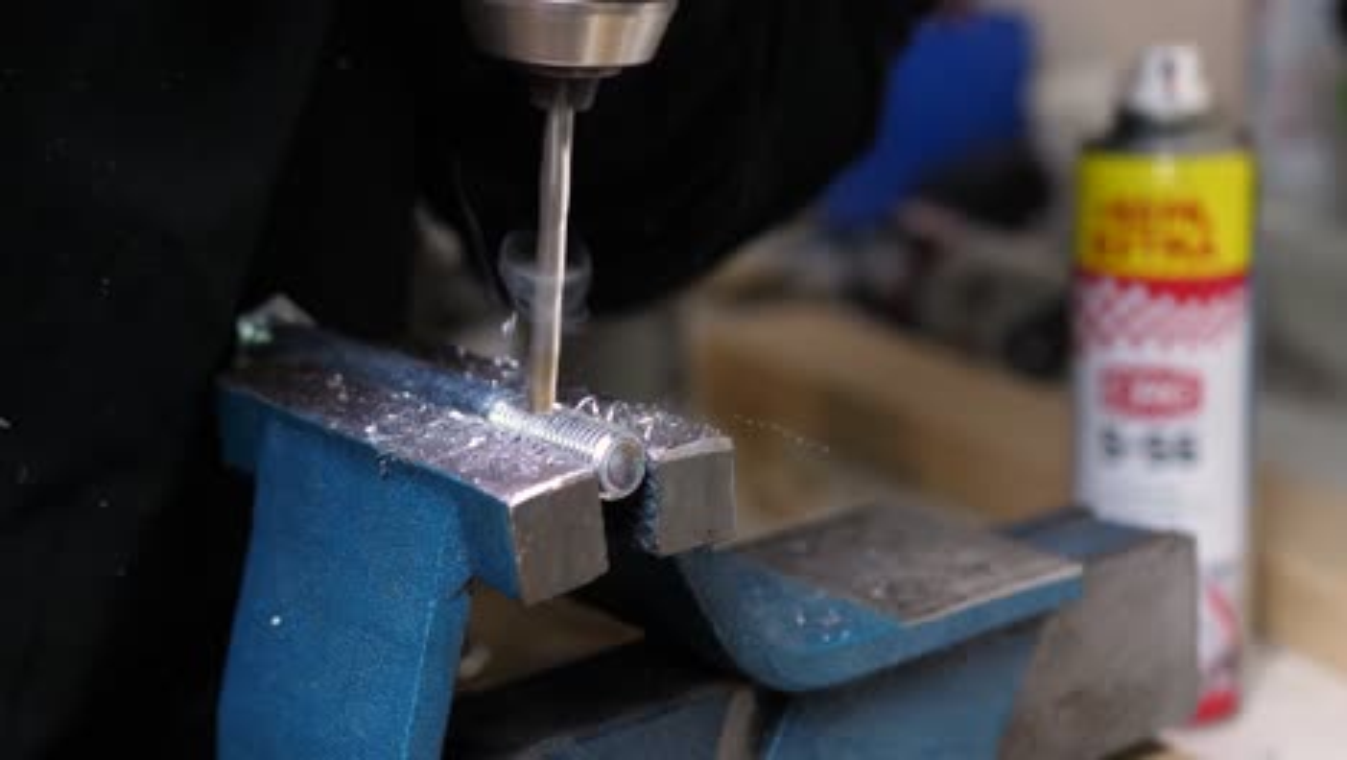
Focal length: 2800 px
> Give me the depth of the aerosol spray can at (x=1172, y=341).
33.9 inches
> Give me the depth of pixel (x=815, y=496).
44.7 inches
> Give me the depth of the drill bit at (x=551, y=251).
26.4 inches
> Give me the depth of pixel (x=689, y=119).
31.5 inches
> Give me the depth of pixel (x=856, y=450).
46.3 inches
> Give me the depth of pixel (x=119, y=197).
26.6 inches
